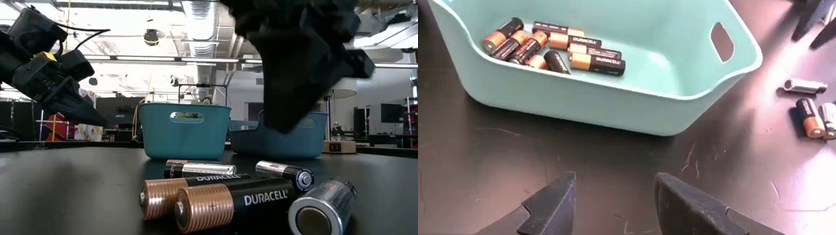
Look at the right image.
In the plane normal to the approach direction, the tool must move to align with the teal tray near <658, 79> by 5.7 cm right and 2.0 cm up.
